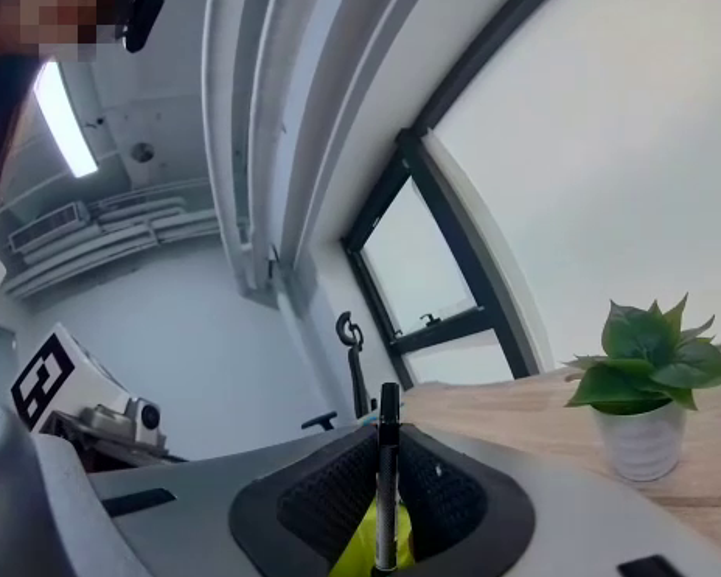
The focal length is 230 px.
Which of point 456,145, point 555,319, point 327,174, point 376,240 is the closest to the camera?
point 555,319

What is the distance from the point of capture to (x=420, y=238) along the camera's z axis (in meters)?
1.146

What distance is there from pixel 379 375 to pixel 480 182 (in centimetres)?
122.7

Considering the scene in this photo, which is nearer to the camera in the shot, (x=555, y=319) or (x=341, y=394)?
(x=555, y=319)

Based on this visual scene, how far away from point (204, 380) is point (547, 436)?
2.490 m

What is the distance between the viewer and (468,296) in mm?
975

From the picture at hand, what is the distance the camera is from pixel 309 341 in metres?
2.032

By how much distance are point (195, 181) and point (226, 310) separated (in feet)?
4.661

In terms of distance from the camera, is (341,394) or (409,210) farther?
(341,394)

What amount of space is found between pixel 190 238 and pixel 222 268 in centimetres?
55.5

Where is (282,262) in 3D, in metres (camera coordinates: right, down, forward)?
(-0.738, -0.253, 2.185)

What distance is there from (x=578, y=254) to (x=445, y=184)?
22.37 inches

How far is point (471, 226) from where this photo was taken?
84.8cm

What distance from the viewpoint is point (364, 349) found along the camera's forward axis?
1.494 meters

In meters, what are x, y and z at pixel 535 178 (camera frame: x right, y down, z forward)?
(0.561, -0.380, 0.621)

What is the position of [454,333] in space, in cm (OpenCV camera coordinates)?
(44.8, 21.2, 104.8)

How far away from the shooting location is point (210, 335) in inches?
81.91

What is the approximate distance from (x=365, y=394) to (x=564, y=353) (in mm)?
851

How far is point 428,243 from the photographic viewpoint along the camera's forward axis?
110.8cm

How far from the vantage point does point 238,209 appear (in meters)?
2.342

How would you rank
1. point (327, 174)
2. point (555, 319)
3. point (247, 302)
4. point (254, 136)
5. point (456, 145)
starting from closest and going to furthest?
point (555, 319) < point (456, 145) < point (254, 136) < point (327, 174) < point (247, 302)

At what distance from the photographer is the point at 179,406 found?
174.6cm

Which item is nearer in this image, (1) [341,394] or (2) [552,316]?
(2) [552,316]
